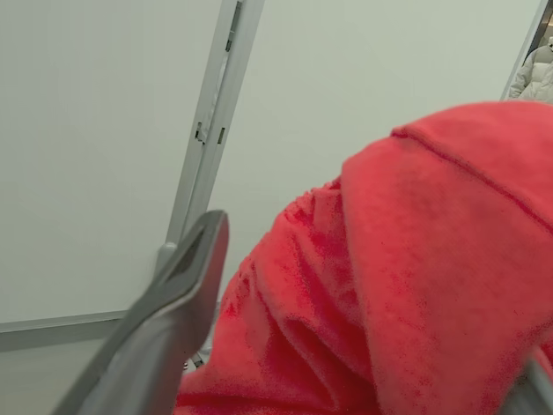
Query: how far past the spot at column 275, row 157 is the spot at column 512, row 37, depth-wise
(Unit: mm) Answer in JSON.
Result: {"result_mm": 320}
Query: how far past the spot at column 98, row 86 is the spot at column 291, row 151, depth-wise
(Unit: mm) Answer in JSON.
Result: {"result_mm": 277}
Query: Tell me the distance from the viewpoint to the spot at column 200, row 129. (Unit: mm) Answer in JSON.
Result: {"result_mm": 860}
Query: Estimate the camera's range to the spot at column 239, row 103. (Unit: mm) Answer in JSON.
Result: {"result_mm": 882}
